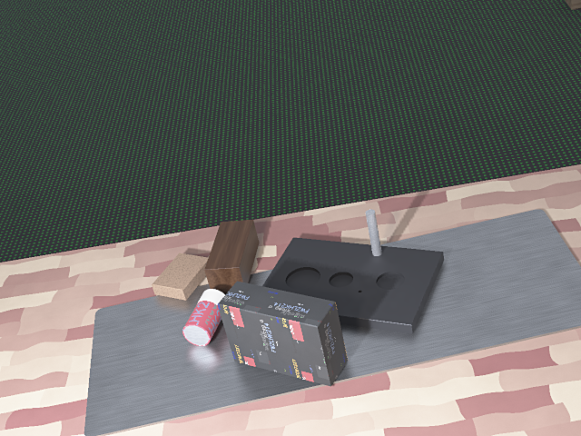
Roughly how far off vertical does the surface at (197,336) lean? ~0°.
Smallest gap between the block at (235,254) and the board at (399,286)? ~2.5 cm.
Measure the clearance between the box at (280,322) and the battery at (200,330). ~3.7 cm.
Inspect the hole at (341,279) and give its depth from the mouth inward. ~0.5 cm.
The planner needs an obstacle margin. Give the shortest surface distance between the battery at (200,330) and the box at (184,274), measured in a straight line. ~3.4 cm.
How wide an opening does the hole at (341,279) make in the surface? ~2.8 cm.
